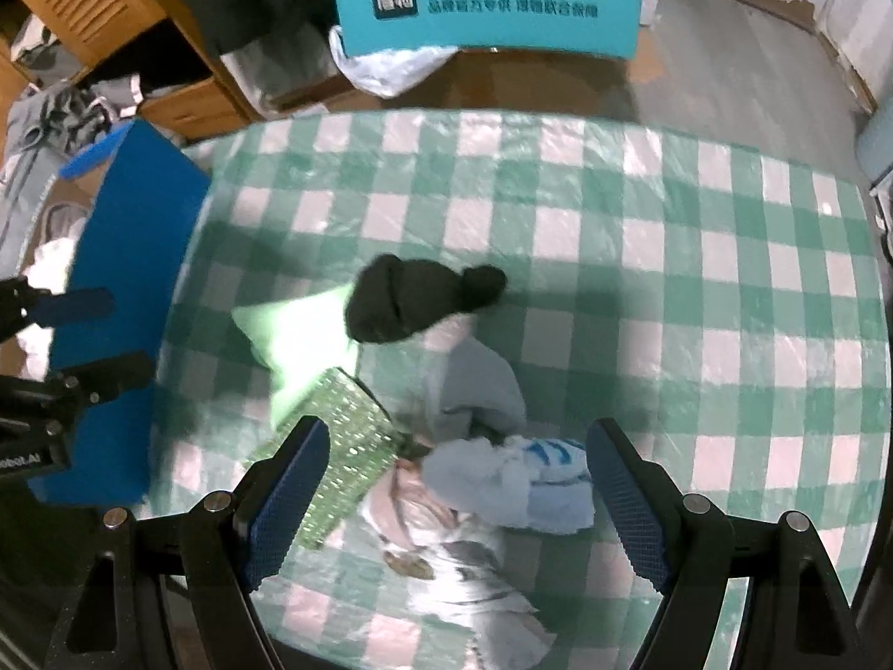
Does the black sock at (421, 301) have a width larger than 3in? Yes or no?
no

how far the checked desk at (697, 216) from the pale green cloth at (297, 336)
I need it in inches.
11.3

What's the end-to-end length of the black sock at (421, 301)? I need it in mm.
76

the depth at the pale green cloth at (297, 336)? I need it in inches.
9.5

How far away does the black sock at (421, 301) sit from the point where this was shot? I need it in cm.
21.6

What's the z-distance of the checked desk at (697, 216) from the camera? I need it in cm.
23.2

